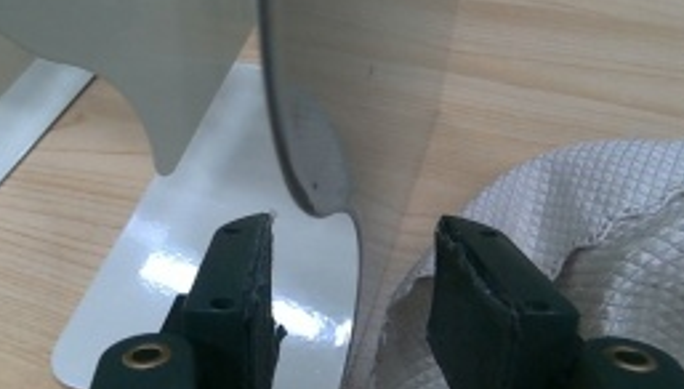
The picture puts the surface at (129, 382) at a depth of 63 millimetres.
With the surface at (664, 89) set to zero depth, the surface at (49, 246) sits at -35 millimetres.
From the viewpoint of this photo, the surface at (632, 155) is 150 millimetres away.
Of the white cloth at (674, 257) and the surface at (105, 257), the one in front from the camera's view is the white cloth at (674, 257).
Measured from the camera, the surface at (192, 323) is 74 millimetres away.
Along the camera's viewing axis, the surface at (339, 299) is 175 millimetres out.
